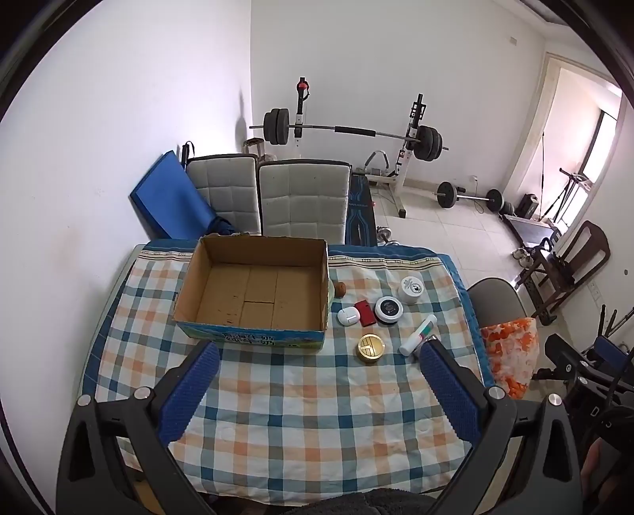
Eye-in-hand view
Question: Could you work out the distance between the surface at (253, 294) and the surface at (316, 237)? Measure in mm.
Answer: 601 mm

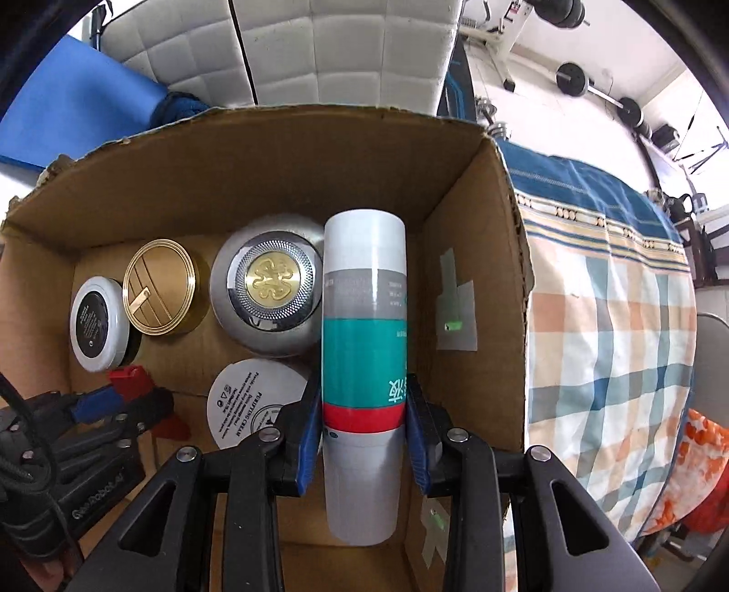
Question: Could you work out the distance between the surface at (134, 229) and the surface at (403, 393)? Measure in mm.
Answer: 200 mm

